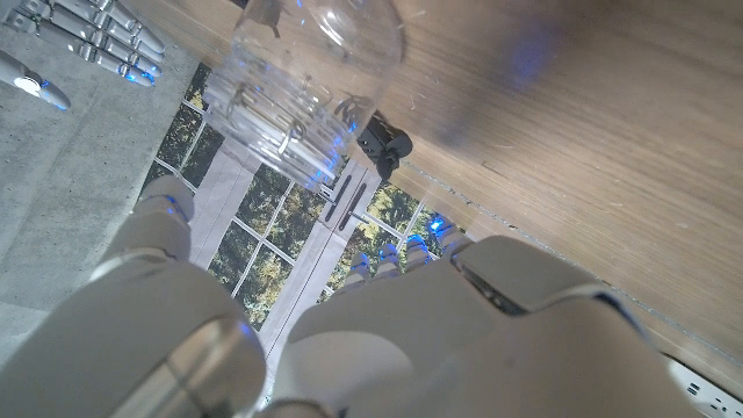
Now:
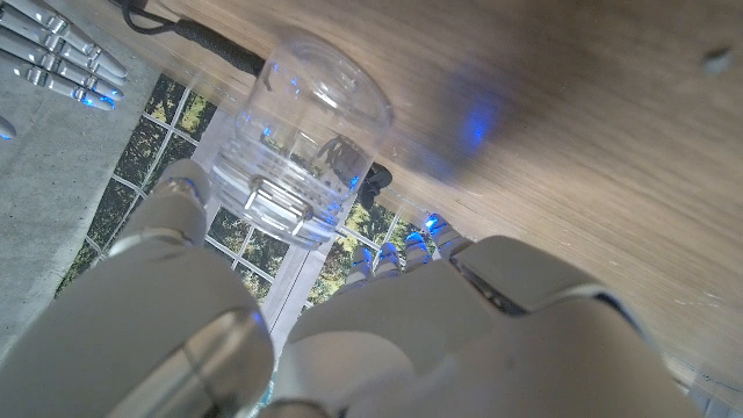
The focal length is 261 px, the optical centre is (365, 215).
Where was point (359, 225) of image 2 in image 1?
[381, 212]
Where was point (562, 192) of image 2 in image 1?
[618, 111]
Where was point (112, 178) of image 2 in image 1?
[154, 160]
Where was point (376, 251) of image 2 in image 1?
[399, 239]
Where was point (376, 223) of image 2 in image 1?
[399, 210]
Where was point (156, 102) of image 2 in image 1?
[194, 90]
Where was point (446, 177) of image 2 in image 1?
[471, 127]
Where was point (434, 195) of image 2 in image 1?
[459, 161]
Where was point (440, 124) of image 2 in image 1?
[462, 37]
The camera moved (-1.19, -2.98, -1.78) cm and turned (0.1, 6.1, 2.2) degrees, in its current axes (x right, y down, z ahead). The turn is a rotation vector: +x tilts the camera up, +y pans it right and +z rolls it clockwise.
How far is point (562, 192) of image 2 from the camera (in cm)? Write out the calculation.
In image 1: (618, 111)
Lens distortion: small, but non-square pixels can throw off triangulation
Depth by eye ~ 12.7 cm
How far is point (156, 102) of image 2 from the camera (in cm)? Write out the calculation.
In image 1: (194, 90)
Lens distortion: small, but non-square pixels can throw off triangulation
Depth by eye ~ 78.2 cm
